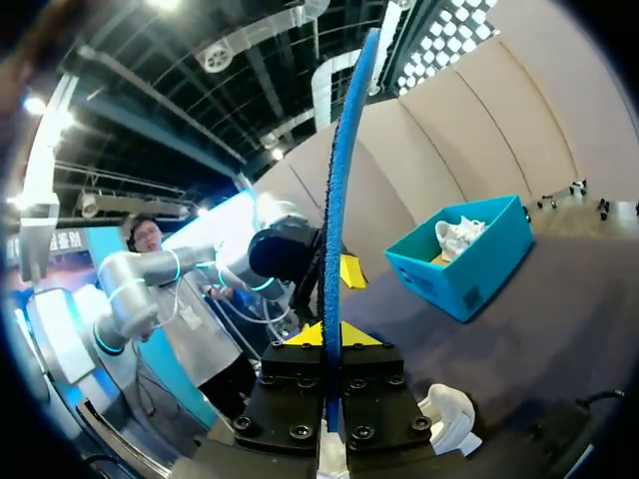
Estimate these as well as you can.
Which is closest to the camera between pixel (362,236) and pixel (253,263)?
Pixel (253,263).
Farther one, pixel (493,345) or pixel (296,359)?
Pixel (493,345).
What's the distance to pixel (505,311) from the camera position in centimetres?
29.0 centimetres.
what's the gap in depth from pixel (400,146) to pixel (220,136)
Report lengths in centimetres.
253.5 centimetres.
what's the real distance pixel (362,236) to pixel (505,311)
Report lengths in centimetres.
161.9 centimetres.
